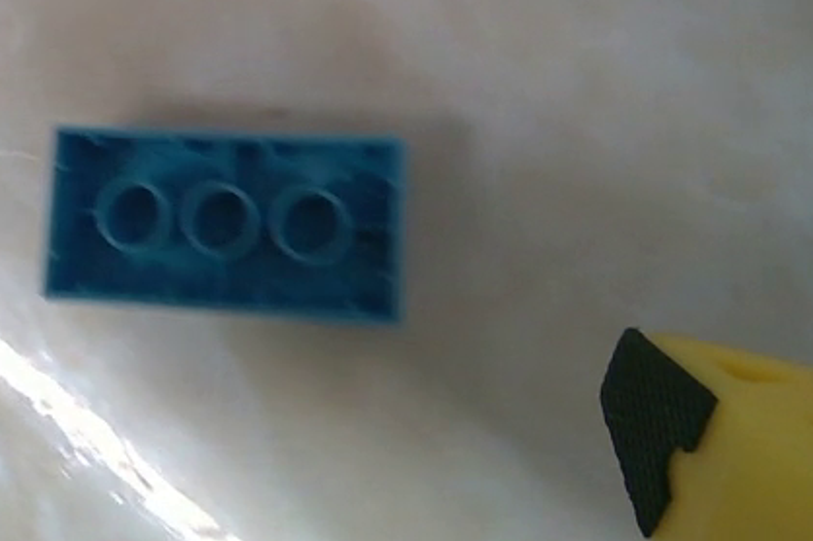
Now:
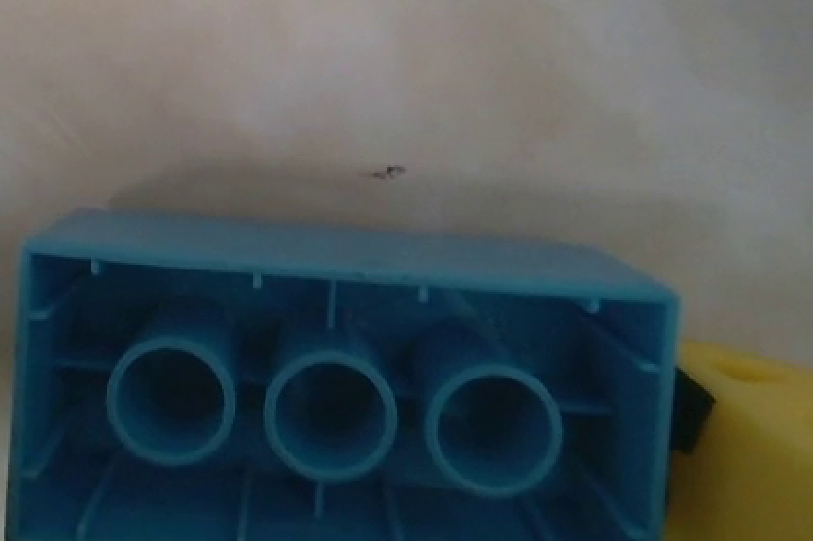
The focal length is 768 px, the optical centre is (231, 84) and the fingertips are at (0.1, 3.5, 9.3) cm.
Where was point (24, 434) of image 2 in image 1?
[53, 233]
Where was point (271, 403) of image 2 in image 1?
[185, 209]
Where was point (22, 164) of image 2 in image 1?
[63, 113]
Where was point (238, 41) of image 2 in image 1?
[189, 36]
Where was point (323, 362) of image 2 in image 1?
[217, 191]
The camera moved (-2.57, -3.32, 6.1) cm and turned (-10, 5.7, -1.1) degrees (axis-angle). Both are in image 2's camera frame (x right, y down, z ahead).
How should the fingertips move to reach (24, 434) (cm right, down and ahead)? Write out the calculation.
In image 1: (53, 233)
Lens distortion: small
Corrected for the turn = (53, 233) rotated by (10, -5.7, 1.1) degrees = (-27, 95)
Parallax in y = 95 - 434 = -339 px
Pixels from centre = 95 - 84 = 11 px
Depth = (focal length * move down - pixels from centre * move ahead) / parallax = (768 * (-3.32) - 11 * 6.1) / (-339) = (-2549.76 - 67.1) / (-339) = -2616.86 / (-339) = 7.7 cm
Right of the camera = (x - centre x) * depth / focal length = (24 - 231) * 7.7 / 768 = -2.1 cm
Down from the camera = (y - centre y) * depth / focal length = (434 - 84) * 7.7 / 768 = 3.5 cm
From the fingertips = (right, down, depth) - fingertips = (-2.1, 3.5, 7.7) - (0.1, 3.5, 9.3) = (-2.2, 0.0, -1.6) cm
Between the fingers? maybe
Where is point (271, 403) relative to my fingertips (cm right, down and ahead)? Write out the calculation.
In image 1: (185, 209)
Lens distortion: small
Corrected for the turn = (185, 209) rotated by (10, -5.7, 1.1) degrees = (107, 73)
Parallax in y = 73 - 403 = -330 px
Pixels from centre = 73 - 84 = -11 px
Depth = (focal length * move down - pixels from centre * move ahead) / parallax = (768 * (-3.32) - (-11) * 6.1) / (-330) = (-2549.76 - (-67.1)) / (-330) = -2482.66 / (-330) = 7.5 cm
Right of the camera = (x - centre x) * depth / focal length = (271 - 231) * 7.5 / 768 = 0.4 cm
Down from the camera = (y - centre y) * depth / focal length = (403 - 84) * 7.5 / 768 = 3.1 cm
From the fingertips = (right, down, depth) - fingertips = (0.4, 3.1, 7.5) - (0.1, 3.5, 9.3) = (0.3, -0.4, -1.8) cm
Between the fingers? maybe
